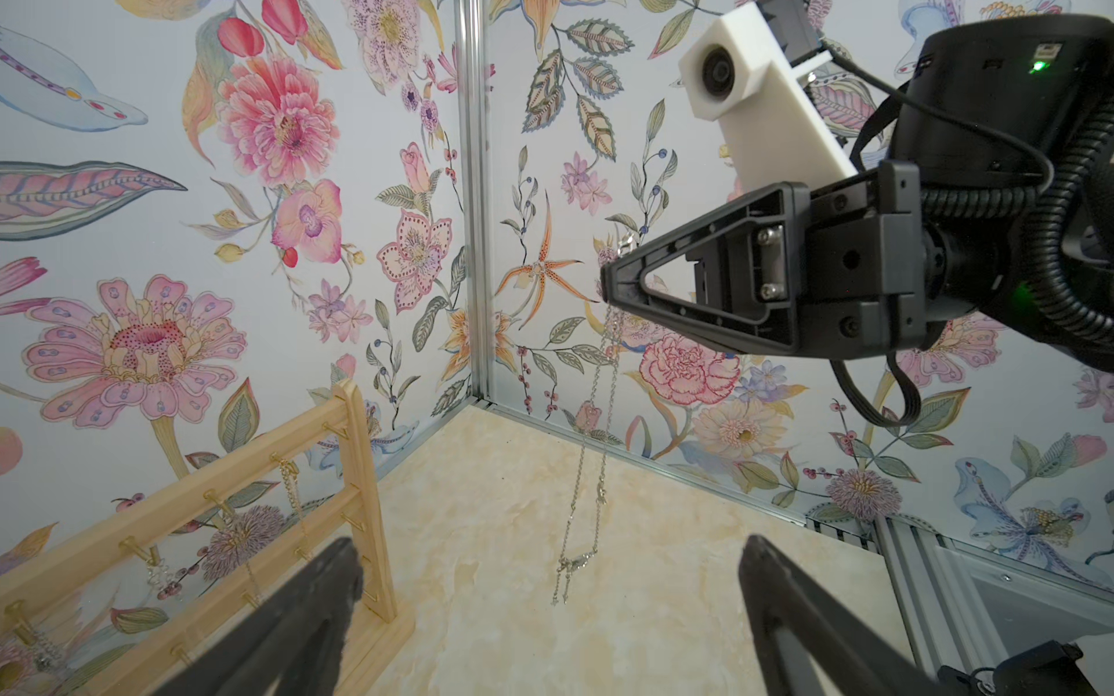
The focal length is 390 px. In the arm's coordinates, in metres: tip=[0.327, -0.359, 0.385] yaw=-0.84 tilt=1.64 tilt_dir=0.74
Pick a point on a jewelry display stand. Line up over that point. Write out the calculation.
Jewelry display stand: pixel (355, 476)
Where the gripper would land: below the image
Error right in the image: about -0.174 m
Error up in the image: about 0.214 m
Image right, in the arm's axes = (cos(yaw), sin(yaw)) = (cos(-0.84), sin(-0.84)) = (0.667, -0.745)
Image up, in the arm's axes = (-sin(yaw), cos(yaw)) = (0.745, 0.667)
Move = error right * image right + error up * image up = -0.174 * (0.667, -0.745) + 0.214 * (0.745, 0.667) = (0.043, 0.272) m
Goal = tip + move = (0.327, -0.359) + (0.043, 0.272) = (0.370, -0.087) m
Length of the move = sqrt(0.043^2 + 0.272^2) = 0.275 m
Lined up to begin with (within 0.02 m)? 0.275 >= 0.02, so no
